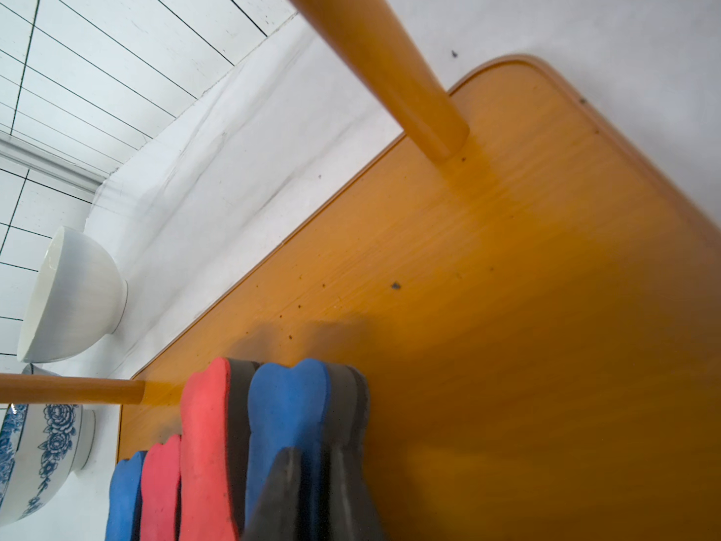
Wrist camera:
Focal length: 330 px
Q1. Tell me the depth offset from the blue eraser @ (288, 405) to pixel (20, 125).
A1. 0.336 m

Q2. Camera distance of pixel (403, 499)?
A2. 0.099 m

Q3. For the log: distance between pixel (20, 125) and the blue eraser @ (288, 405)?
A3. 0.634 m

Q4. i need the depth for pixel (394, 209)
A4. 0.132 m

Q5. Ranking pixel (0, 218) and pixel (124, 253) by distance from the camera, which comes out farther?
A5. pixel (0, 218)

